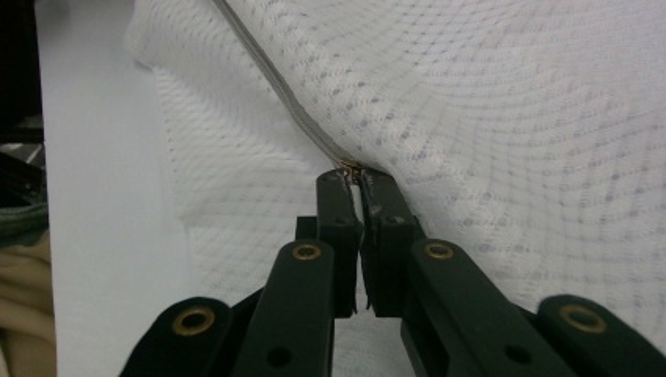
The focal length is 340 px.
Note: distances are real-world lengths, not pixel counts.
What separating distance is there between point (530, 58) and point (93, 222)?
0.683 ft

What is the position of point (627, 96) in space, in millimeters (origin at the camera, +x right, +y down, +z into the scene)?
(99, -31, 114)

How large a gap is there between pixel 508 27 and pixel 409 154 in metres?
0.09

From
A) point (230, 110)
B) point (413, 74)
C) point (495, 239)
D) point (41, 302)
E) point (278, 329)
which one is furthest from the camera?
point (41, 302)

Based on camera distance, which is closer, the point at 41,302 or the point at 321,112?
the point at 321,112

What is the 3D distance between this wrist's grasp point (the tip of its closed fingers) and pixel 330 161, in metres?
0.02

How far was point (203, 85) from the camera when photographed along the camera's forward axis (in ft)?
0.58

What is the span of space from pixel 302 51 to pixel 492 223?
72 mm

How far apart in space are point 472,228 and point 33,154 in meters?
1.67

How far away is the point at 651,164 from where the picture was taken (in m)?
0.10

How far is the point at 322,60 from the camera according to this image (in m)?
0.10

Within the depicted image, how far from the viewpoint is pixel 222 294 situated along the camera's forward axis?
0.13 m

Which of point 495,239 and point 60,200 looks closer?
point 495,239

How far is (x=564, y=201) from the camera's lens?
10.6 centimetres

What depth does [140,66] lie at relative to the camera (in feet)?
0.70

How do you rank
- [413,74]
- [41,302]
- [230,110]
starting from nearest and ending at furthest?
[413,74]
[230,110]
[41,302]

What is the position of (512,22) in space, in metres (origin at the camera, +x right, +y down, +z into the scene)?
(0.075, -0.069, 0.140)

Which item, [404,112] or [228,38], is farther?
[228,38]

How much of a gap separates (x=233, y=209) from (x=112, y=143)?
3.89 inches

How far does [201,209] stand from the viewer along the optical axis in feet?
0.49

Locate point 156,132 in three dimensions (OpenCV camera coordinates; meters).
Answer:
(-0.094, -0.029, 0.181)

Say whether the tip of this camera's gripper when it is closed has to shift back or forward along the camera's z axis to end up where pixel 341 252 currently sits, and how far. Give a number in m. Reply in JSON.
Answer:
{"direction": "back", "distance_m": 0.036}

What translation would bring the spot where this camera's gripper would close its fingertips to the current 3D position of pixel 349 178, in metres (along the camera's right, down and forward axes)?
(-0.004, -0.009, -0.012)

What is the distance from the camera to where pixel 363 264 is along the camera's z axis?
0.281 feet

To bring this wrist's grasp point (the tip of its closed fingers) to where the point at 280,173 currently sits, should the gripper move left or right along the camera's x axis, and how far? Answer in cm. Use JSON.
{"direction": "left", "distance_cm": 2.9}

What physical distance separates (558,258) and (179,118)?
0.18 m

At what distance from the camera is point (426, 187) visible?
0.303 ft
